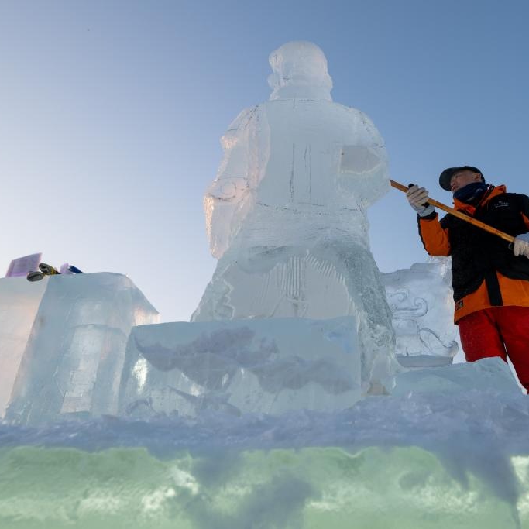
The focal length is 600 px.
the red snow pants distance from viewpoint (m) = 3.60
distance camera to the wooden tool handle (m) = 3.53
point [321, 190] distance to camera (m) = 3.37
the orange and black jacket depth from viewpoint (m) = 3.73
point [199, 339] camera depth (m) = 2.40
